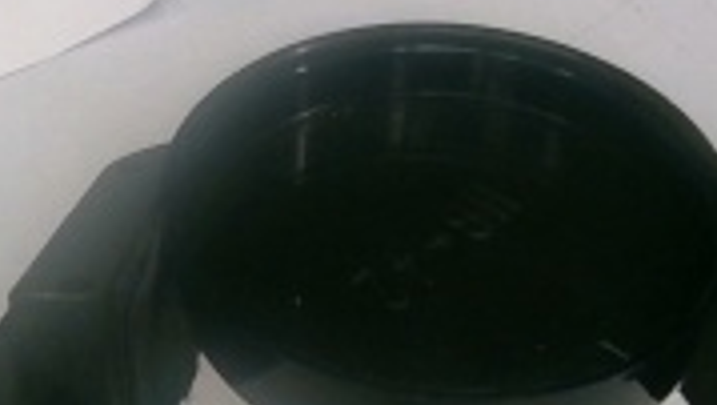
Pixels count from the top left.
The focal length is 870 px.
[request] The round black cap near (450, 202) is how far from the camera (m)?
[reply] 0.090 m
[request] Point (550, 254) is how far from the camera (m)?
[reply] 0.088 m
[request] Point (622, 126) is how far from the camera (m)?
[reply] 0.088 m
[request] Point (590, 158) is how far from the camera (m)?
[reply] 0.090 m
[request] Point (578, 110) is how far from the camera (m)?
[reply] 0.090 m
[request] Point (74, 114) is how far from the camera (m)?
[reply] 0.194 m
